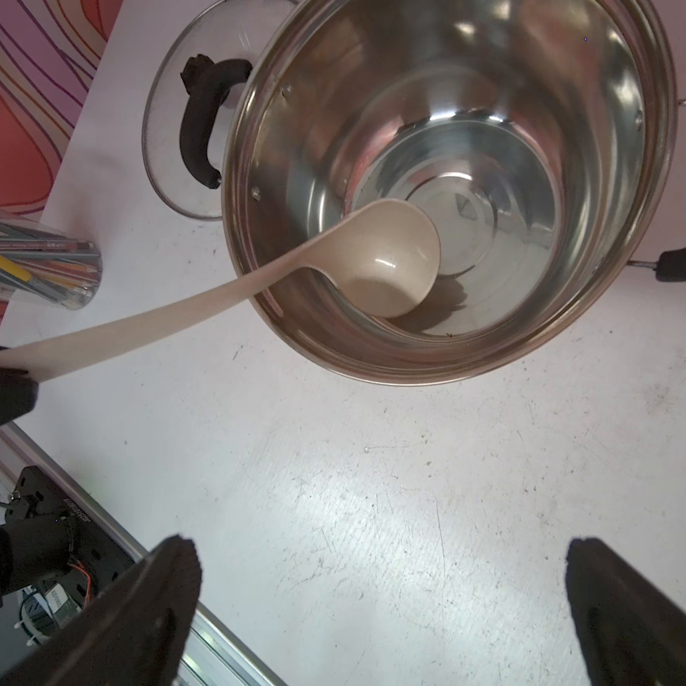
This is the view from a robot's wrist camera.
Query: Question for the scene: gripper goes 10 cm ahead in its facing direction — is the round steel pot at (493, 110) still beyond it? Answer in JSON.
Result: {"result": true}
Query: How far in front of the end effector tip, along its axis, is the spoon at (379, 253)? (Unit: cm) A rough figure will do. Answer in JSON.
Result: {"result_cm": 21}
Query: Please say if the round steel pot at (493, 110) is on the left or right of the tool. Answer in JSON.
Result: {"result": "right"}
